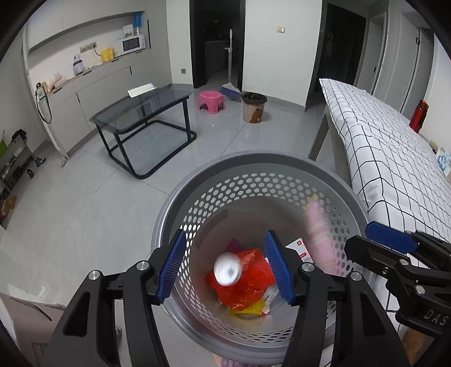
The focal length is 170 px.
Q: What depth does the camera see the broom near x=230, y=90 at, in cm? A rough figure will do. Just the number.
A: 190
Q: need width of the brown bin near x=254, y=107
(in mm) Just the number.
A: 214
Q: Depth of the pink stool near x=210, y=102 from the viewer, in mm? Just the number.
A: 1730
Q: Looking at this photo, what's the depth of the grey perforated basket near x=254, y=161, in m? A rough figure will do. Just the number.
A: 0.25
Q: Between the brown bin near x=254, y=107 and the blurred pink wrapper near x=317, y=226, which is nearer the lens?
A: blurred pink wrapper
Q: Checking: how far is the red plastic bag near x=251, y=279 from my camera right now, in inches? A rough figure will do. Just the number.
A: 10
